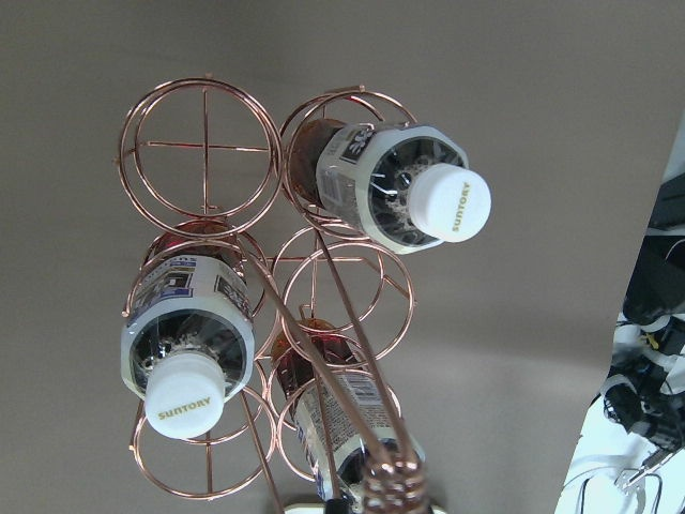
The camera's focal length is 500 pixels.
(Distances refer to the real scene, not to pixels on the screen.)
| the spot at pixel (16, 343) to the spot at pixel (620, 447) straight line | 0.81 m |
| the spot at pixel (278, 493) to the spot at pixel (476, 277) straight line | 0.32 m |
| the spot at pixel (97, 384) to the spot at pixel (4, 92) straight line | 0.28 m |
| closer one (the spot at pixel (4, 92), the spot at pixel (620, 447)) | the spot at pixel (4, 92) |
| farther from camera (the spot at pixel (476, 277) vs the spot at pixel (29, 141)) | the spot at pixel (476, 277) |
